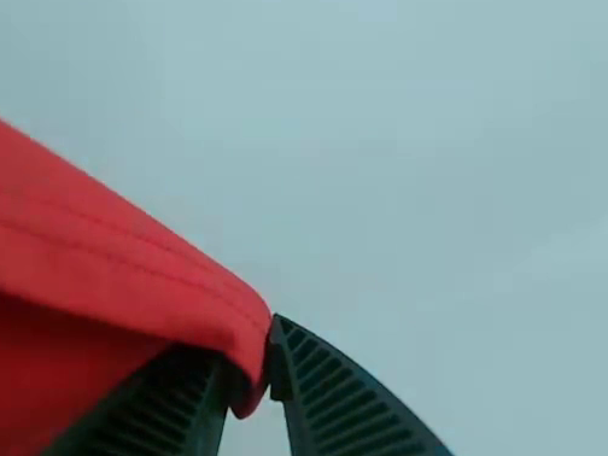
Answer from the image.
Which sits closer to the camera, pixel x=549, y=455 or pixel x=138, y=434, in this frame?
pixel x=138, y=434
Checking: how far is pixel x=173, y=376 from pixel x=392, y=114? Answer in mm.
183 millimeters
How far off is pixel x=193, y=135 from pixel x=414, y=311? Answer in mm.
136 millimeters
